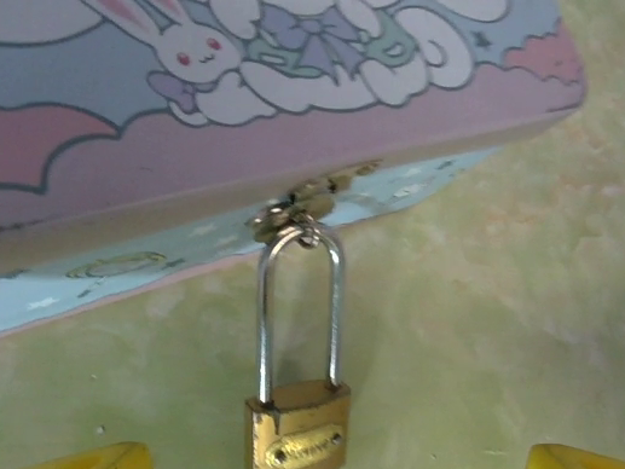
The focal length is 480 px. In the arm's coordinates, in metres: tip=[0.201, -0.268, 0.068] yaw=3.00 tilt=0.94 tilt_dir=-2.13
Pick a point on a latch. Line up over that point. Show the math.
Latch: pixel (299, 212)
Spot straight below the gripper: (276, 439)
Error right in the image: about -0.009 m (measured parallel to the ground, though from here the point appears right of the landing spot)
Error up in the image: about 0.049 m
Image right, in the arm's axes = (cos(yaw), sin(yaw)) = (cos(3.00), sin(3.00)) = (-0.990, 0.141)
Image up, in the arm's axes = (-sin(yaw), cos(yaw)) = (-0.141, -0.990)
Move = error right * image right + error up * image up = -0.009 * (-0.990, 0.141) + 0.049 * (-0.141, -0.990) = (0.002, -0.050) m
New position = tip + move = (0.201, -0.268) + (0.002, -0.050) = (0.203, -0.318) m
Distance to move = sqrt(0.002^2 + (-0.050)^2) = 0.050 m
Lined up before moving (within 0.02 m)? 0.050 >= 0.02, so no
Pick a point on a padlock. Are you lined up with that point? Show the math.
Padlock: pixel (297, 449)
Spot straight below the gripper: (276, 439)
Error right in the image: about 0.007 m
Error up in the image: about -0.003 m
Image right, in the arm's axes = (cos(yaw), sin(yaw)) = (cos(3.00), sin(3.00)) = (-0.990, 0.141)
Image up, in the arm's axes = (-sin(yaw), cos(yaw)) = (-0.141, -0.990)
Move = error right * image right + error up * image up = 0.007 * (-0.990, 0.141) + (-0.003) * (-0.141, -0.990) = (-0.007, 0.004) m
New position = tip + move = (0.201, -0.268) + (-0.007, 0.004) = (0.194, -0.264) m
Distance to move = sqrt((-0.007)^2 + 0.004^2) = 0.008 m
Lined up (within 0.02 m)? 0.008 < 0.02, so yes
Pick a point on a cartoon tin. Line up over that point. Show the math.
Cartoon tin: pixel (127, 121)
Spot straight below the gripper: (276, 439)
Error right in the image: about -0.048 m
Error up in the image: about 0.043 m
Image right, in the arm's axes = (cos(yaw), sin(yaw)) = (cos(3.00), sin(3.00)) = (-0.990, 0.141)
Image up, in the arm's axes = (-sin(yaw), cos(yaw)) = (-0.141, -0.990)
Move = error right * image right + error up * image up = -0.048 * (-0.990, 0.141) + 0.043 * (-0.141, -0.990) = (0.041, -0.049) m
New position = tip + move = (0.201, -0.268) + (0.041, -0.049) = (0.242, -0.317) m
Distance to move = sqrt(0.041^2 + (-0.049)^2) = 0.064 m
Lined up before moving (within 0.02 m)? 0.064 >= 0.02, so no
